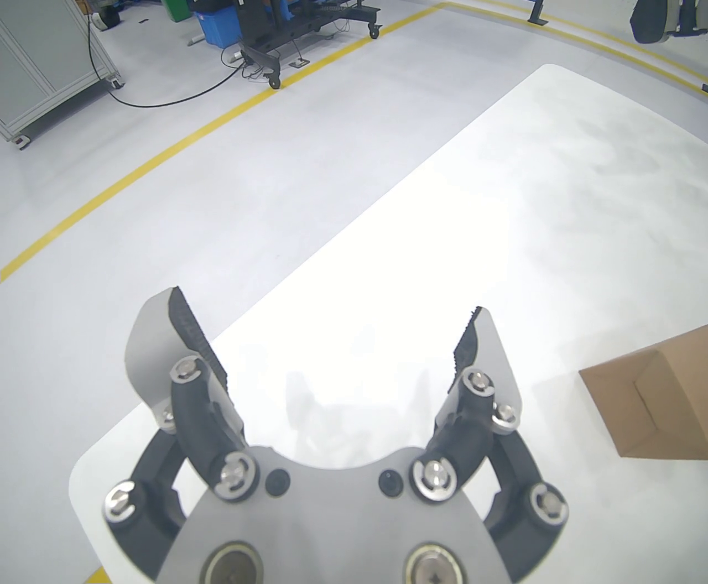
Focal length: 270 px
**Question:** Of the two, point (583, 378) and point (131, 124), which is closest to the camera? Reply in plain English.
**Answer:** Point (583, 378) is the nearer one.

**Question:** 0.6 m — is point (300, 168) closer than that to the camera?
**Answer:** No

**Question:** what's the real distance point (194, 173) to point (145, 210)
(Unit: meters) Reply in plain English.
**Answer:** Roughly 0.32 m.

